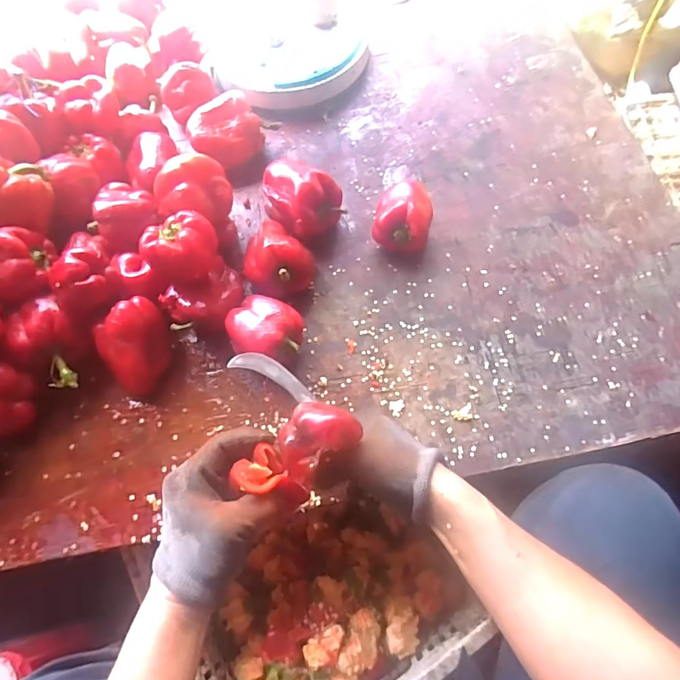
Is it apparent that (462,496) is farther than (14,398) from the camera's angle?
No

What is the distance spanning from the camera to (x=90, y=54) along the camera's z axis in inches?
26.02

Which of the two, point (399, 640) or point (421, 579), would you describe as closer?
point (399, 640)

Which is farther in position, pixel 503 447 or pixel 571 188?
pixel 571 188

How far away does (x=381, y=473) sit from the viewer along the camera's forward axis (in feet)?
1.247

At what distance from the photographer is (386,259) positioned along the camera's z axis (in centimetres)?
58.1

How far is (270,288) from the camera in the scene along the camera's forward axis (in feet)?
1.728

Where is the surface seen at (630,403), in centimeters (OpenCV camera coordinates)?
(31.6, 6.9, 49.3)

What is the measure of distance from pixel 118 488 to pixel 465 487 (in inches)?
14.18

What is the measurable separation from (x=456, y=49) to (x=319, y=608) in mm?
842

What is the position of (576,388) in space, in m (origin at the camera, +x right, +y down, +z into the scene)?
(0.263, 0.054, 0.505)

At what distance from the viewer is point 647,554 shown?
0.349 metres

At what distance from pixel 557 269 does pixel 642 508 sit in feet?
0.991

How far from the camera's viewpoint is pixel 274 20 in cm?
67.1

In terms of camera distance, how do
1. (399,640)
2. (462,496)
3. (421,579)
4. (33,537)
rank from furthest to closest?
(421,579) > (399,640) > (33,537) > (462,496)

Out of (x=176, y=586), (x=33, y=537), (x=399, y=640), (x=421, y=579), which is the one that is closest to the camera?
(x=176, y=586)

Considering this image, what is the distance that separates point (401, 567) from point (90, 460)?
42.2 centimetres

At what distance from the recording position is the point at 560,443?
0.479 meters

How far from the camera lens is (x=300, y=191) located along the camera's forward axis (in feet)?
1.728

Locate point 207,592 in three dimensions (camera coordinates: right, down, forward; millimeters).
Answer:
(-95, 181, 324)

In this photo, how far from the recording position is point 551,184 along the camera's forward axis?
24.22 inches

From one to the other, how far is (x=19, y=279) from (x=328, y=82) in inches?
19.40

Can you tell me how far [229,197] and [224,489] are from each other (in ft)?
1.106
